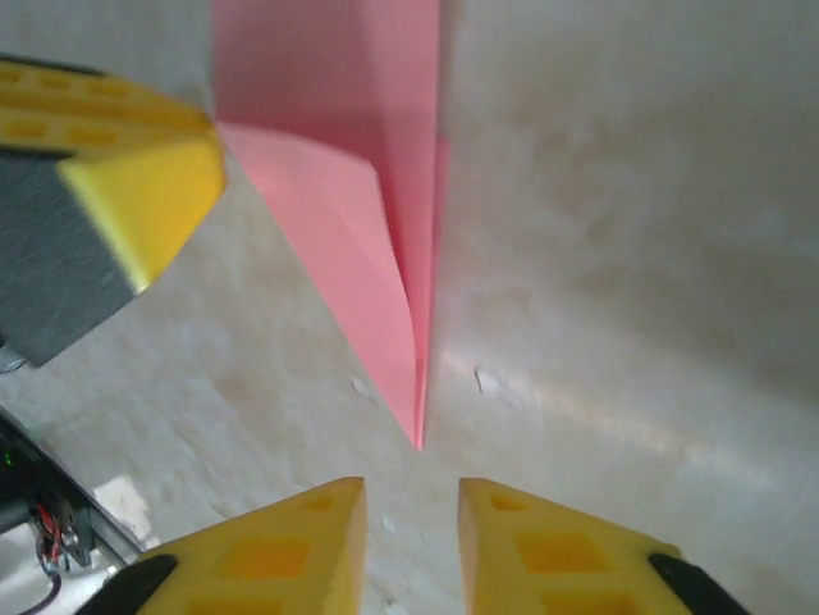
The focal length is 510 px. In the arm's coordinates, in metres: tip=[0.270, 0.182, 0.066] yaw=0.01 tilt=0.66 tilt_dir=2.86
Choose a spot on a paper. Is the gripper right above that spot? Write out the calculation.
Paper: at (328, 82)
Where the gripper would land: (537, 394)
Gap right in the picture ≈ -0.071 m
Gap up in the picture ≈ 0.086 m
Picture right, in the arm's axes = (cos(yaw), sin(yaw)) = (cos(0.01), sin(0.01)) = (1.000, 0.010)
Picture up, in the arm's axes = (-sin(yaw), cos(yaw)) = (-0.010, 1.000)
Move = gap right × picture right + gap up × picture up = -0.071 × (1.000, 0.010) + 0.086 × (-0.010, 1.000) = (-0.072, 0.085) m
Target = tip + move = (0.270, 0.182) + (-0.072, 0.085) = (0.198, 0.267) m
Distance to move = √((-0.072)² + 0.085²) = 0.111 m
Lined up (within 0.02 m)? 0.111 ≥ 0.02, so no
